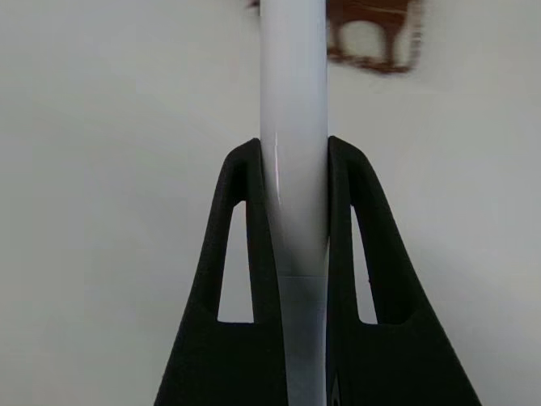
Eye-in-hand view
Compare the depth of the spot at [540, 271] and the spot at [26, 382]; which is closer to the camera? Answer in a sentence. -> The spot at [540, 271] and the spot at [26, 382] differ in depth, and the closer of them is the spot at [540, 271].
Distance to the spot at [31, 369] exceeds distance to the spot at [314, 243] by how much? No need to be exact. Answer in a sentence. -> The spot at [31, 369] sits deeper in the scene than the spot at [314, 243], by 5 in.
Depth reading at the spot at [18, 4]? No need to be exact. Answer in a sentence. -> As far as I can tell, the spot at [18, 4] is 12 in from the camera.
